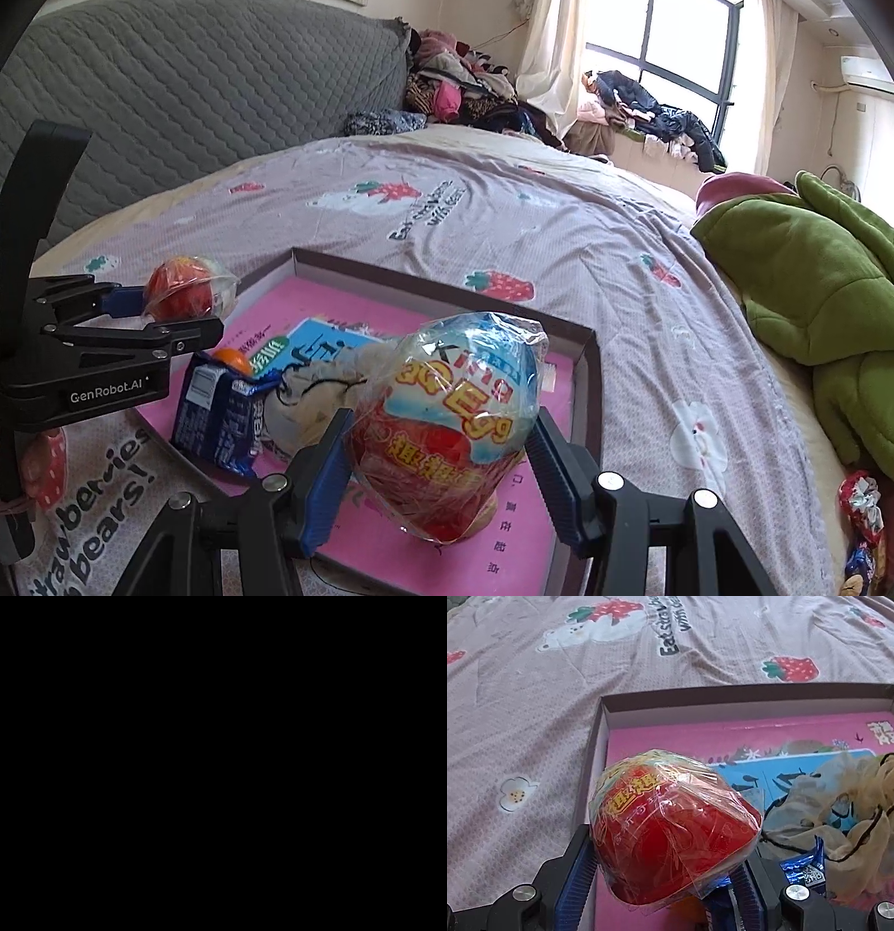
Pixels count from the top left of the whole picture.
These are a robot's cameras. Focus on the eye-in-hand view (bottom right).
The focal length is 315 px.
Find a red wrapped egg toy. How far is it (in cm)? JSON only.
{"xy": [672, 840], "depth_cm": 8.2}
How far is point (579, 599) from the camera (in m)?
0.50
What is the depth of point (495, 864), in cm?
17.2
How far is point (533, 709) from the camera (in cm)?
28.6
